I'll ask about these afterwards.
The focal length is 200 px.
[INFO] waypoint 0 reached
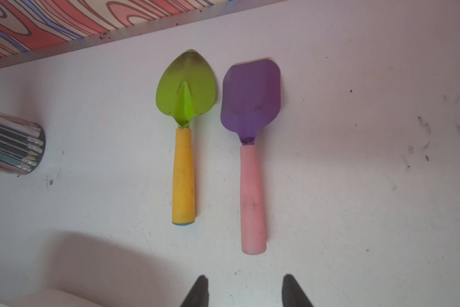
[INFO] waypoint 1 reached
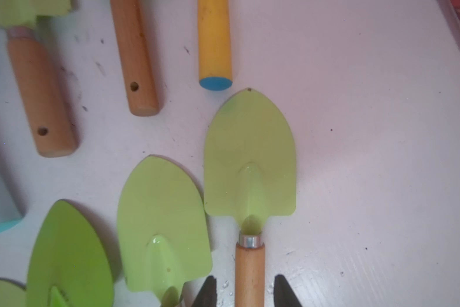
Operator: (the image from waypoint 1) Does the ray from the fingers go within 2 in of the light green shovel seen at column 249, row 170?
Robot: yes
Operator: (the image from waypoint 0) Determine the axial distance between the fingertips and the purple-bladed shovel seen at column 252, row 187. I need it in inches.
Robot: roughly 4.2 in
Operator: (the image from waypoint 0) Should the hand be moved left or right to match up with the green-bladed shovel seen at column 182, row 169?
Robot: left
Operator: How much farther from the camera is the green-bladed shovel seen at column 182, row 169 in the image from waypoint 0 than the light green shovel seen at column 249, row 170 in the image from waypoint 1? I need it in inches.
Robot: 2.8 in
